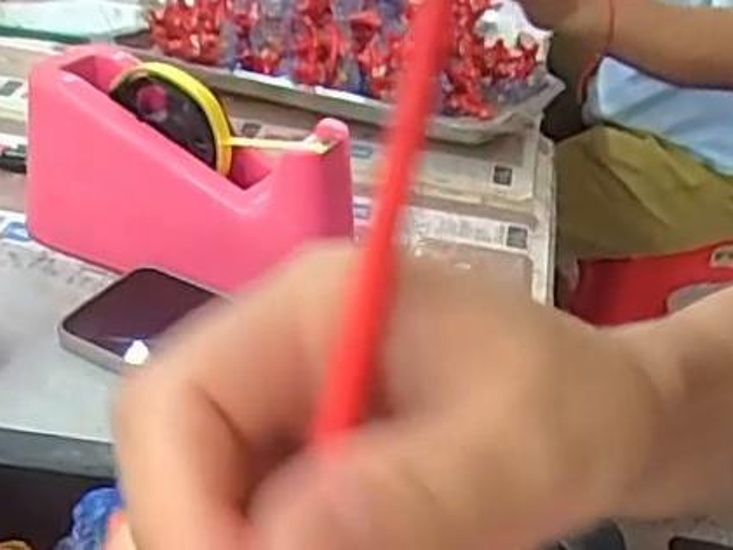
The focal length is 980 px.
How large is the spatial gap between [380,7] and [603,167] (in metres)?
0.443

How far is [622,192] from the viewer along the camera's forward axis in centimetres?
116.3

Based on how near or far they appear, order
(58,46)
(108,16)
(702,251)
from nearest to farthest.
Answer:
(58,46) < (108,16) < (702,251)

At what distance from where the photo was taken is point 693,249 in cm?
128.5

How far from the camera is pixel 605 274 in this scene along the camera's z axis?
1.302m

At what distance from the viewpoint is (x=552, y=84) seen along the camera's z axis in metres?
0.846

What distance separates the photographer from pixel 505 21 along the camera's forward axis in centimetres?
109.2

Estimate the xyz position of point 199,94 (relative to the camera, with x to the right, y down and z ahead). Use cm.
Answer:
(-9.1, -9.8, 53.3)

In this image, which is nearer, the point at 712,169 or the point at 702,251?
the point at 712,169

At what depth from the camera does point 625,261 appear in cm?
129.3

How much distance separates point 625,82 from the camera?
3.792 feet

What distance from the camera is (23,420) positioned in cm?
46.8

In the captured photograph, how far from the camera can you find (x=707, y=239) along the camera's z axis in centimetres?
124.0

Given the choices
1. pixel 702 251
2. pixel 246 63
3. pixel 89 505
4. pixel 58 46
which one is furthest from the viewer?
pixel 702 251

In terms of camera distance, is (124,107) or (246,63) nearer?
(124,107)

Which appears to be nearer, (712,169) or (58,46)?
(58,46)

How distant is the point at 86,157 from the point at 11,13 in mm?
540

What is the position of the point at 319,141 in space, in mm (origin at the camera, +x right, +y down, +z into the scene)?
(-24, -69, 508)

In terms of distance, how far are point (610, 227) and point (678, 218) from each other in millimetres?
87

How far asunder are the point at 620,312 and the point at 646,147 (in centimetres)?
24.4

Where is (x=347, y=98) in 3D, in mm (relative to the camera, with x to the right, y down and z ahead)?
(-14, -126, 702)

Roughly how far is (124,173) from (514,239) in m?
0.253

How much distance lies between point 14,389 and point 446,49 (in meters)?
0.434
